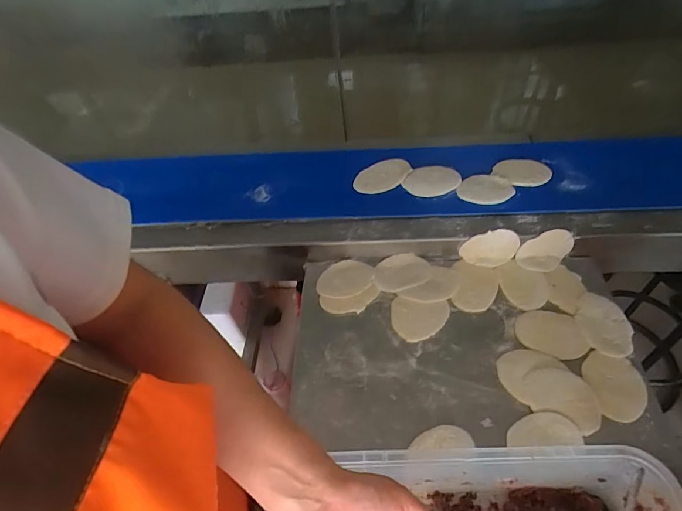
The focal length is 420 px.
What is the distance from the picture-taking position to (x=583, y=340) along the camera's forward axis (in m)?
0.58

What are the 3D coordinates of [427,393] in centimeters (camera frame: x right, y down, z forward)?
(12.0, 18.9, 56.6)

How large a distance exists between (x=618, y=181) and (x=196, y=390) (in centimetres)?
73.0

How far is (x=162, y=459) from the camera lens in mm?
222

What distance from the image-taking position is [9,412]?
16.9cm

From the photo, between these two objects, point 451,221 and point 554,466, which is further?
point 451,221

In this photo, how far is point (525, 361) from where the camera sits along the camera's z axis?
56.7cm

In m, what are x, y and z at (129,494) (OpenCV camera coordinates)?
(-0.098, 0.111, 0.201)

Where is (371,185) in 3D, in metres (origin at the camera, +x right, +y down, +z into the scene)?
(0.055, -0.124, 0.735)

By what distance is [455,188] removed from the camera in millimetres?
715

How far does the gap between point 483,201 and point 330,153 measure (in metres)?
0.29

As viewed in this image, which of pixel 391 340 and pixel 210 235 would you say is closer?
pixel 391 340

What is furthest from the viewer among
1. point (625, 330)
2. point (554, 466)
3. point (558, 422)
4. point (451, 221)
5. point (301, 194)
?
point (301, 194)

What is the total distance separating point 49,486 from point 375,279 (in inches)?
20.92

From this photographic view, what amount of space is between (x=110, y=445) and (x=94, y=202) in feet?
0.57

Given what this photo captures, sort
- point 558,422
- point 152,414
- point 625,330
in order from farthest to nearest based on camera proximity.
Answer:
1. point 625,330
2. point 558,422
3. point 152,414

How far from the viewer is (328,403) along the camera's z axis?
1.867 feet

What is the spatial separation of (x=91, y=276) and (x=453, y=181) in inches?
23.09

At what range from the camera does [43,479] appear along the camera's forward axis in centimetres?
17.2

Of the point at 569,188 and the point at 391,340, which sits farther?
the point at 569,188

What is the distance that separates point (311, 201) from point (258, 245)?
0.12 metres

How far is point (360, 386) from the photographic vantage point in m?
0.58

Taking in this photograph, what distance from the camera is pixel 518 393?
0.55 metres
